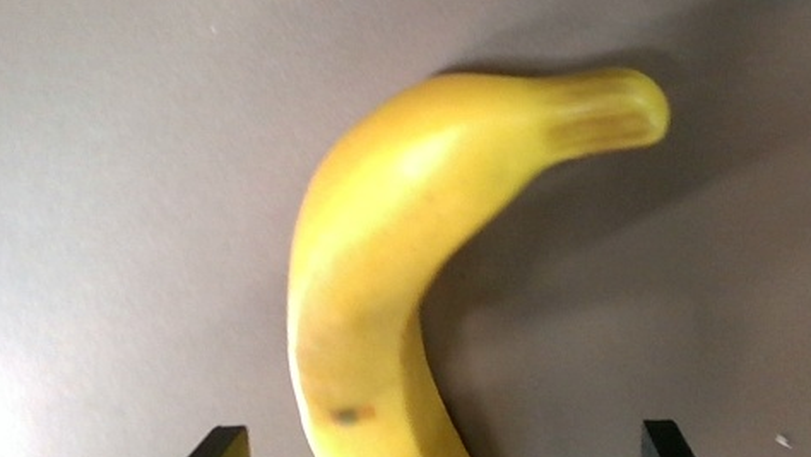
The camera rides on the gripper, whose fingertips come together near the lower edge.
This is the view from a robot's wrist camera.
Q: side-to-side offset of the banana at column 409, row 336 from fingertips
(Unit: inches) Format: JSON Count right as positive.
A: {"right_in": -0.4}
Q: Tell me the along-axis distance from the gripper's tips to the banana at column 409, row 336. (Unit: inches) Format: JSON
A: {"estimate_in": 0.3}
